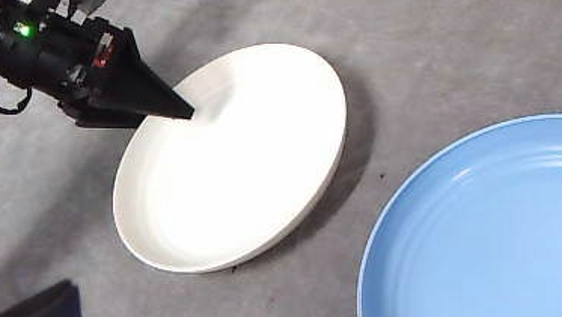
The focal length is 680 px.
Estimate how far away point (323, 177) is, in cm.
44.6
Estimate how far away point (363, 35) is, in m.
0.55
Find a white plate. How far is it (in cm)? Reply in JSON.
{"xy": [217, 184], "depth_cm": 50.9}
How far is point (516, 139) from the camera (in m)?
0.41
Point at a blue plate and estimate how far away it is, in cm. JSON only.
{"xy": [538, 203], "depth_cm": 39.1}
